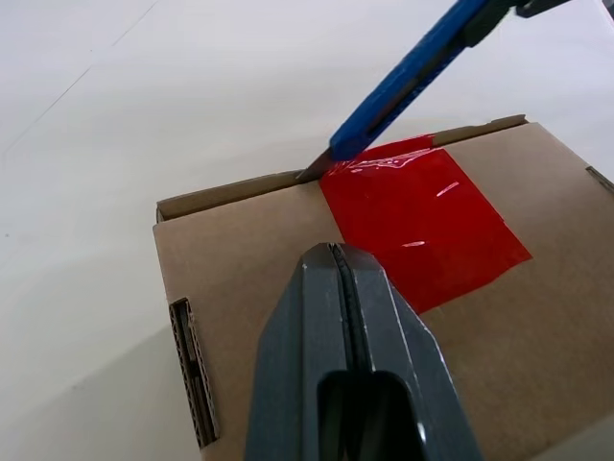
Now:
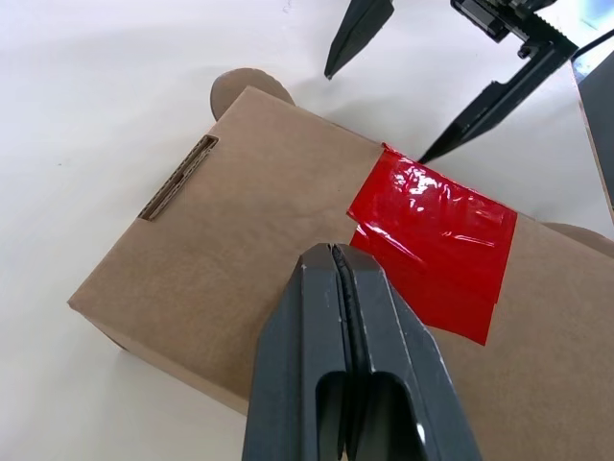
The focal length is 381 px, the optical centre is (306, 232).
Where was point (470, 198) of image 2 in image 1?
moved
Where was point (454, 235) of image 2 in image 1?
moved
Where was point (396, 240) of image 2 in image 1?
moved
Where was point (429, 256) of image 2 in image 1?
moved
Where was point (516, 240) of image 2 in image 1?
moved
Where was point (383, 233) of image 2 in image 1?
moved
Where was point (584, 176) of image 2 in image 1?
out of view
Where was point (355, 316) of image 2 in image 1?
on the gripper
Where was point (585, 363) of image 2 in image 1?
out of view
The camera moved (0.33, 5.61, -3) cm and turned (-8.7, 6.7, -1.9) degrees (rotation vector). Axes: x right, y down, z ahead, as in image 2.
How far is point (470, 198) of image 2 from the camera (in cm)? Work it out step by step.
In image 1: it moved, so can't triangulate
Depth ≈ 13.0 cm
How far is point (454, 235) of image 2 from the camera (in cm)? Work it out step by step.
In image 1: it moved, so can't triangulate
Depth ≈ 11.9 cm
